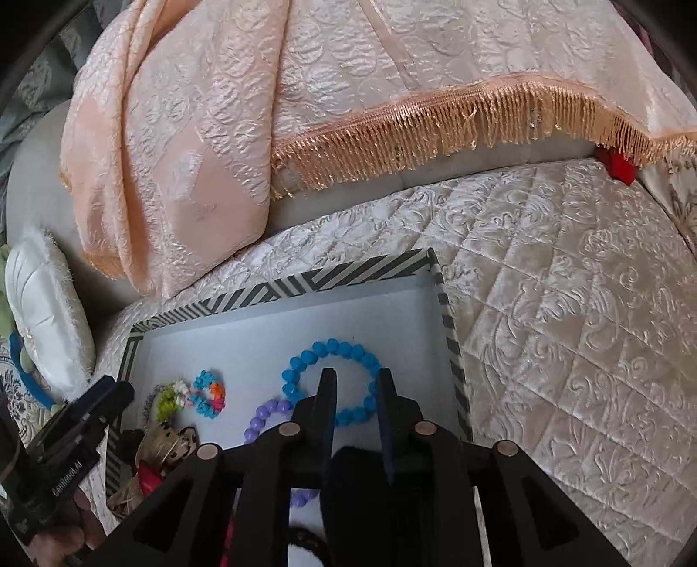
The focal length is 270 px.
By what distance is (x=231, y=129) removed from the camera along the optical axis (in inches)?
6.04

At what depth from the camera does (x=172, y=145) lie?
168 millimetres

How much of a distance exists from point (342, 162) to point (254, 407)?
0.653 feet

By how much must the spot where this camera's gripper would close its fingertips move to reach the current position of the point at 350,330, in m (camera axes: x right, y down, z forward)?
(-0.002, -0.022, 0.047)

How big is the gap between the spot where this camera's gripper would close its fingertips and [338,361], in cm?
4.1

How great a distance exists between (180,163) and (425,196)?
0.227m

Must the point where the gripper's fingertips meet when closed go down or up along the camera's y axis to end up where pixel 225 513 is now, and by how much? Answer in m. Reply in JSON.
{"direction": "down", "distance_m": 0.018}

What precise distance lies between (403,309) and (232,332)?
14.6cm

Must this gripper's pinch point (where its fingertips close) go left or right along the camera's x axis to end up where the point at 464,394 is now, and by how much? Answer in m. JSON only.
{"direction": "right", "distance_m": 0.046}

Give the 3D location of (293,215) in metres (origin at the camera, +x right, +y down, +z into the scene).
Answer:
(-0.057, -0.093, 0.250)

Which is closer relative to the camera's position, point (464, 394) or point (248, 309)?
point (464, 394)

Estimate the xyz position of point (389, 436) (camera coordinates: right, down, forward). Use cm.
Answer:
(1.2, 4.0, 7.7)

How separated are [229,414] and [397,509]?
0.461 ft

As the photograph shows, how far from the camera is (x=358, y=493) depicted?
110 mm

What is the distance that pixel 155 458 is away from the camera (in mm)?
147

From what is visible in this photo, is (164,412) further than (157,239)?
No

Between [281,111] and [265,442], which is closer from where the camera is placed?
[265,442]

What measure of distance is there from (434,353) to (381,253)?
0.306ft

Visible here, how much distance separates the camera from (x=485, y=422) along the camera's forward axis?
0.123 metres

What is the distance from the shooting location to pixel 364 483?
11.4cm

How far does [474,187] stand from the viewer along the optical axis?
0.210 metres

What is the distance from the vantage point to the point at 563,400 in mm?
108

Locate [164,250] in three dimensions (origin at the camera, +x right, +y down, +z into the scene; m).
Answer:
(-0.216, -0.069, 0.252)

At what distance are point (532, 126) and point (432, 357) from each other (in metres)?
0.201

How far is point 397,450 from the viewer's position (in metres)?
0.071

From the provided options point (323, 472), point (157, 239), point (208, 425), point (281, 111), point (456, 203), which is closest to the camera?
point (323, 472)

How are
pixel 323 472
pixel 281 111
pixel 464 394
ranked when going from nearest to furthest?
pixel 323 472 < pixel 464 394 < pixel 281 111
